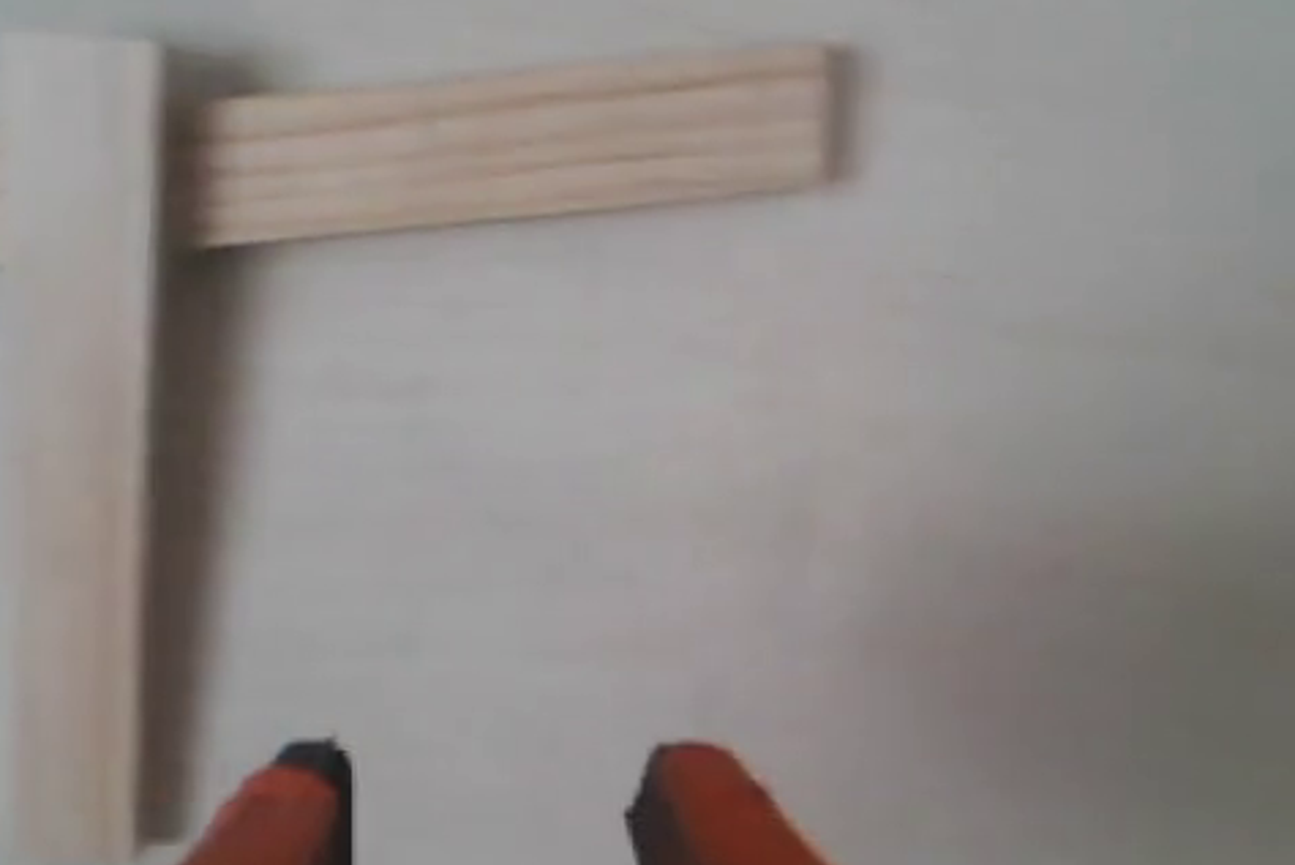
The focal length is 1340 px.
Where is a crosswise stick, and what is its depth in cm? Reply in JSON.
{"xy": [503, 137], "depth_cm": 17.0}
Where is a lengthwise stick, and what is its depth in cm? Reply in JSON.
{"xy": [83, 432], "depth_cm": 16.9}
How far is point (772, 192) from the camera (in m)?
0.181
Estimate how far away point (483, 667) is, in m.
0.192
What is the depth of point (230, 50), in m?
0.175
